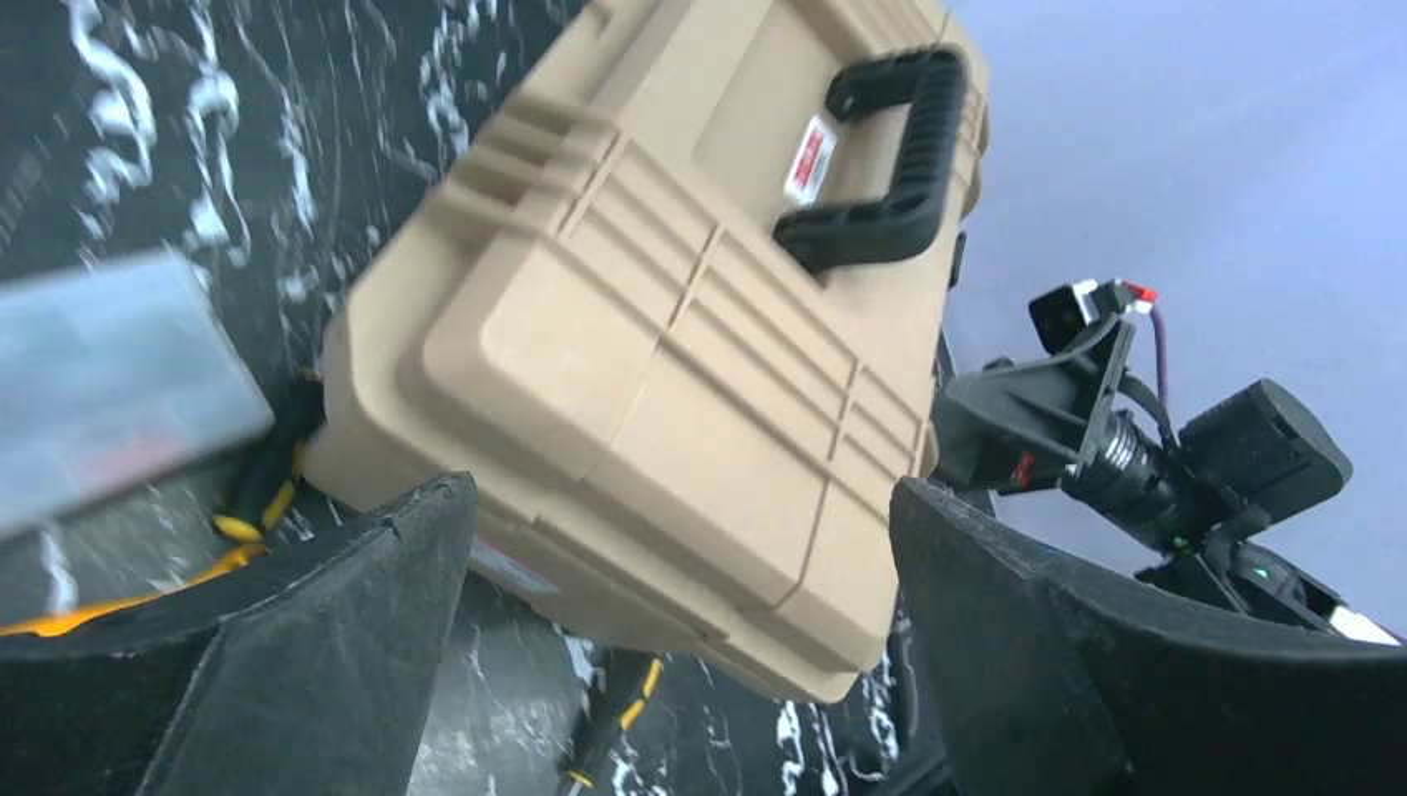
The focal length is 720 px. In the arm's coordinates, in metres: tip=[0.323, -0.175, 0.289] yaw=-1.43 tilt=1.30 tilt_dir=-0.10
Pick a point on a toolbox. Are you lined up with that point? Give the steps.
Toolbox: at (632, 335)
Spot straight below the gripper: (323, 582)
Gap right in the picture ≈ 0.028 m
Gap up in the picture ≈ 0.065 m
Picture right, in the arm's axes = (cos(yaw), sin(yaw)) = (cos(-1.43), sin(-1.43)) = (0.140, -0.990)
Picture up, in the arm's axes = (-sin(yaw), cos(yaw)) = (0.990, 0.140)
Move = gap right × picture right + gap up × picture up = 0.028 × (0.140, -0.990) + 0.065 × (0.990, 0.140) = (0.068, -0.019) m
Target = tip + move = (0.323, -0.175) + (0.068, -0.019) = (0.391, -0.194) m
Length of the move = √(0.068² + (-0.019)²) = 0.071 m
Lined up (within 0.02 m)? 0.071 ≥ 0.02, so no
